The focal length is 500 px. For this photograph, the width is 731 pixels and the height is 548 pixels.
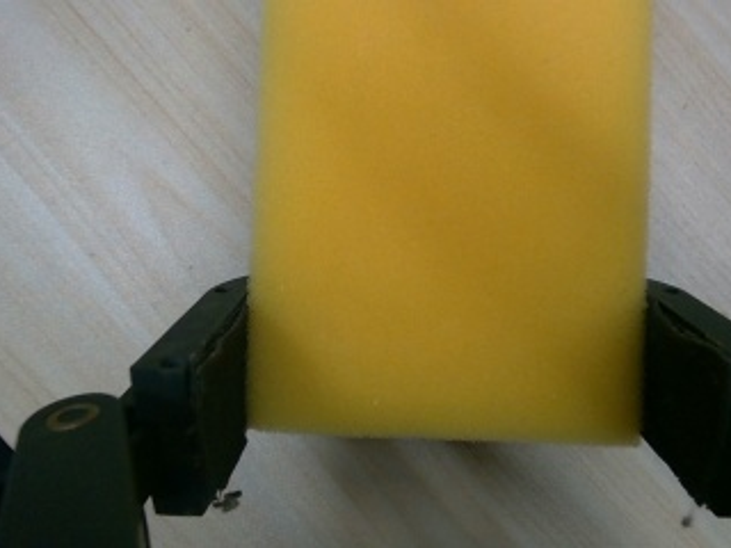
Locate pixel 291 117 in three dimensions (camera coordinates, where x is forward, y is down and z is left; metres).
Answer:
(0.083, -0.026, 0.012)

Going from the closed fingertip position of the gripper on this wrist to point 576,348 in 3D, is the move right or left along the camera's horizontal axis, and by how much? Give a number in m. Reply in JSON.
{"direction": "right", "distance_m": 0.019}

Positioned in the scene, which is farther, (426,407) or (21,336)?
(21,336)

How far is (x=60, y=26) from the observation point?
0.124 metres

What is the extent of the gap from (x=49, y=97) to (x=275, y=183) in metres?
0.078

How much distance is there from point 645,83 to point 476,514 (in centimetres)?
10.0

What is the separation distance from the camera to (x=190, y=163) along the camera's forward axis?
12.3 centimetres

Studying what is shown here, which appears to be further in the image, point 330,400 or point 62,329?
point 62,329

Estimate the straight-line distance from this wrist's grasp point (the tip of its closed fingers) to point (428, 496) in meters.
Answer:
0.048

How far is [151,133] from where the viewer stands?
0.123 m

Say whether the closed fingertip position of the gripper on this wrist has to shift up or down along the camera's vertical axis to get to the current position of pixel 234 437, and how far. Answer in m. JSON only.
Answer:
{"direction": "down", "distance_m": 0.019}

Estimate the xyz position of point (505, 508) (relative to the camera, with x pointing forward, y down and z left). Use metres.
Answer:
(0.118, 0.057, -0.034)

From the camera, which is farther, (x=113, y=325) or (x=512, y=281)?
(x=113, y=325)

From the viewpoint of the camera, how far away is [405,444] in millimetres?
119

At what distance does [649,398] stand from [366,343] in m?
0.048

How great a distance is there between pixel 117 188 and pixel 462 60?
0.088 meters

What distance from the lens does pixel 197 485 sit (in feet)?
0.229

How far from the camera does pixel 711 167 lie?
119mm

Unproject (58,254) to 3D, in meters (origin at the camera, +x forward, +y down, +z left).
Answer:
(0.123, -0.005, 0.073)

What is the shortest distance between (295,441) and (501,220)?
0.074 metres

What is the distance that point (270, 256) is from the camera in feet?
0.276

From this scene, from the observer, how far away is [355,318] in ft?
0.270

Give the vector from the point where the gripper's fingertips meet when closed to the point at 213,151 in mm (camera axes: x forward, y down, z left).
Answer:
(11, -36, 53)

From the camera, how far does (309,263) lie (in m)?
0.083

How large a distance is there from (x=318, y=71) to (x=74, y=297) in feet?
0.272
